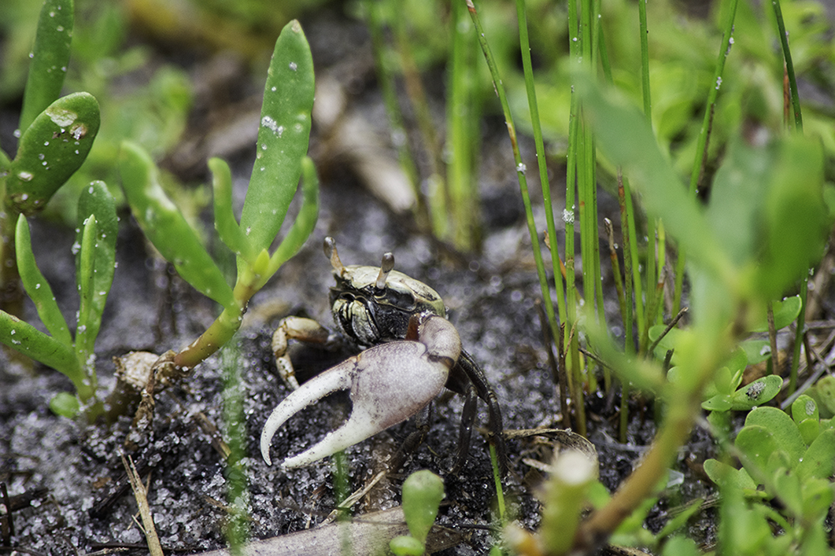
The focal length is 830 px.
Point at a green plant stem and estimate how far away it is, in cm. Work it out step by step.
Location: (235, 449)
Edge pixels: (230, 342), (238, 553)
Size in the image = √((238 − 230)² + (553 − 342)²) = 211 px
True size ≈ 2.6 cm
Distance from the camera = focal length × true size / size in the image = 830 × 2.6 / 211 = 10.2 cm
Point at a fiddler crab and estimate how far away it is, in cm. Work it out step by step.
Location: (382, 364)
Edge pixels: (278, 327), (497, 404)
Size in the image = √((497 − 278)² + (404 − 327)²) = 232 px
True size ≈ 2.6 cm
Distance from the camera = focal length × true size / size in the image = 830 × 2.6 / 232 = 9.3 cm
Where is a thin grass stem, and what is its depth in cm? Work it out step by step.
Location: (423, 127)
Edge pixels: (395, 0), (447, 237)
Size in the image = √((447 − 395)² + (237 − 0)²) = 243 px
True size ≈ 4.4 cm
Distance from the camera = focal length × true size / size in the image = 830 × 4.4 / 243 = 15.0 cm
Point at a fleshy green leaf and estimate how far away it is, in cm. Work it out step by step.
Location: (281, 137)
Edge pixels: (257, 252), (297, 22)
Size in the image = √((297 − 257)² + (252 − 22)²) = 233 px
True size ≈ 2.5 cm
Distance from the camera = focal length × true size / size in the image = 830 × 2.5 / 233 = 8.9 cm
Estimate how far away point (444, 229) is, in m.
0.148
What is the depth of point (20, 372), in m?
0.122
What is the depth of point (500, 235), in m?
0.153
